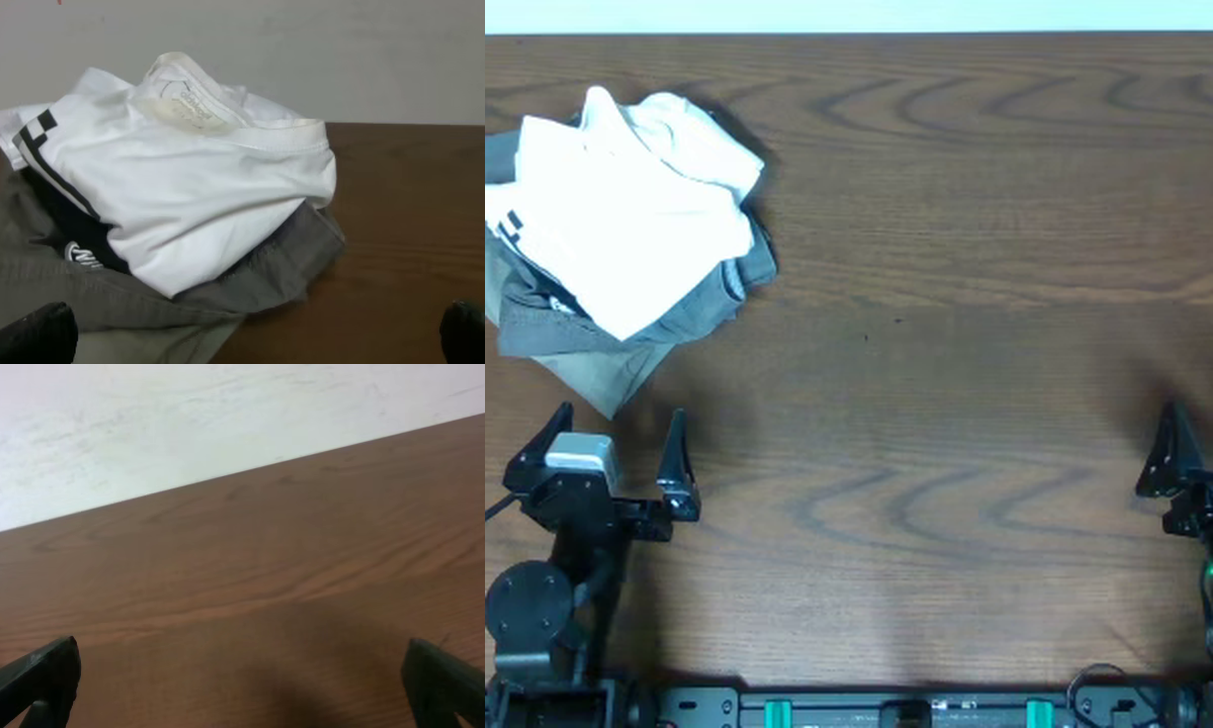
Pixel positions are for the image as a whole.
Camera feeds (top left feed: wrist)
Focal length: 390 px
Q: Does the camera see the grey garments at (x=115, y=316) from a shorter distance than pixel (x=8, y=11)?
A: yes
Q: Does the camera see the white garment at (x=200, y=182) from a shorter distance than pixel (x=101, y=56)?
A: yes
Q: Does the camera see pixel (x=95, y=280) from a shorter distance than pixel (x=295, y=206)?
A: yes
